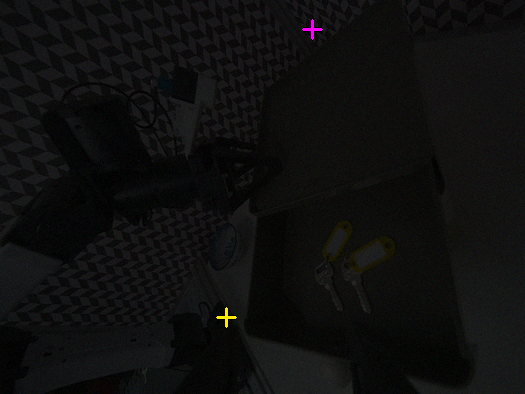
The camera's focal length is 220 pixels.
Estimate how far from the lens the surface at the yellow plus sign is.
0.545 m
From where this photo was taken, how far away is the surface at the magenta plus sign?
0.624 m
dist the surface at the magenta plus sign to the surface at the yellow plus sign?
0.758 m
